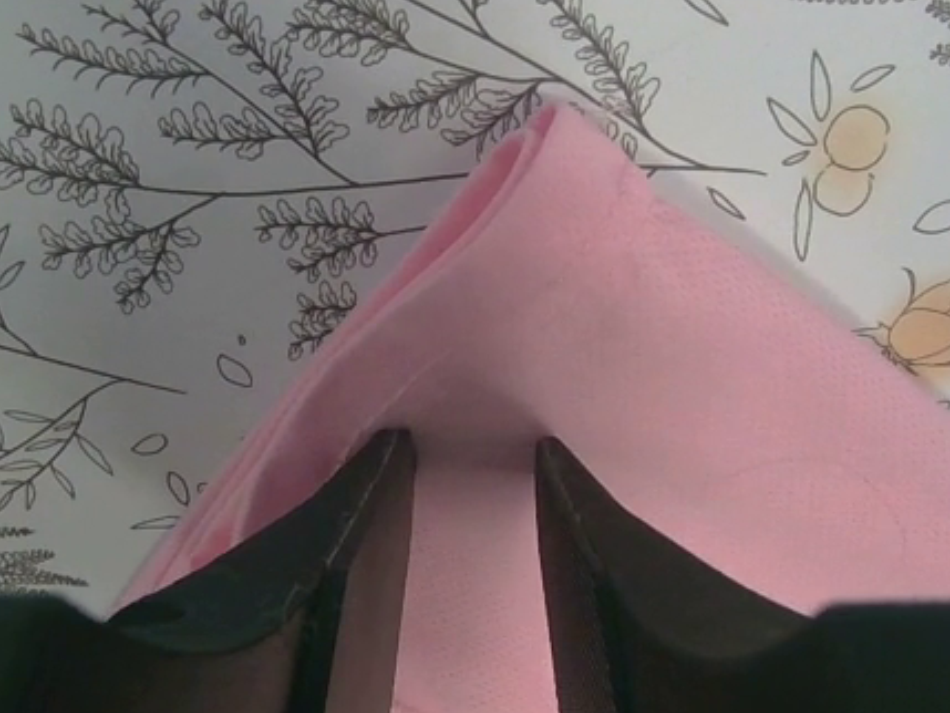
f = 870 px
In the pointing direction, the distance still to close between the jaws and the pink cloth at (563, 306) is 1.4 cm.
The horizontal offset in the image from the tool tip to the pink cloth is 1.6 cm to the right.
